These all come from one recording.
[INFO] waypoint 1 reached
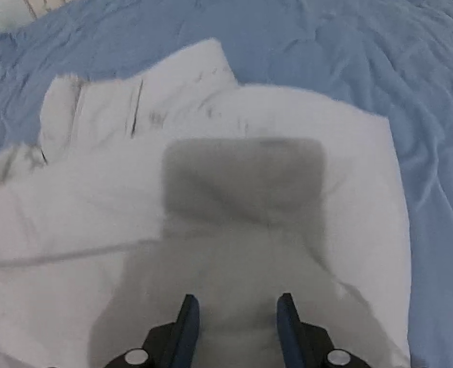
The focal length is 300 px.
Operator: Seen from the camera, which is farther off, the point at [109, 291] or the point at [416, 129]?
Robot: point at [416, 129]
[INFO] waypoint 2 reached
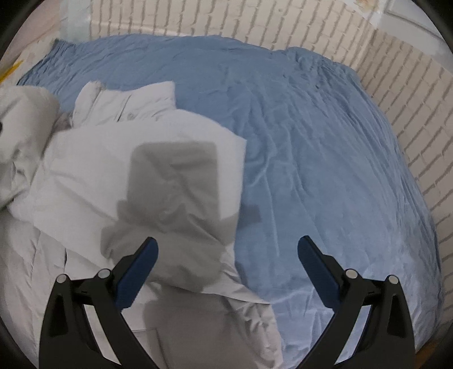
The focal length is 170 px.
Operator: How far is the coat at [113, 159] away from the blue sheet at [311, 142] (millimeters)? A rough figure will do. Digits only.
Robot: 362
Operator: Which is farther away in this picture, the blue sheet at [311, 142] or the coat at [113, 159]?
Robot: blue sheet
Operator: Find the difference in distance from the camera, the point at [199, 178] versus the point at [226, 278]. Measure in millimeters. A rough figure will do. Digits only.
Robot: 51
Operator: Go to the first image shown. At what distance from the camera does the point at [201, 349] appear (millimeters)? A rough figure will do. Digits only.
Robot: 118
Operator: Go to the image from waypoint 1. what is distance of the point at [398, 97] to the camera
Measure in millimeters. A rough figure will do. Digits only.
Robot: 252
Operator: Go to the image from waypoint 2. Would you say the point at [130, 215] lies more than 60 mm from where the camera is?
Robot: yes
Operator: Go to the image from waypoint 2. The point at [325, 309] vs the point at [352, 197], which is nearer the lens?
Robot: point at [325, 309]
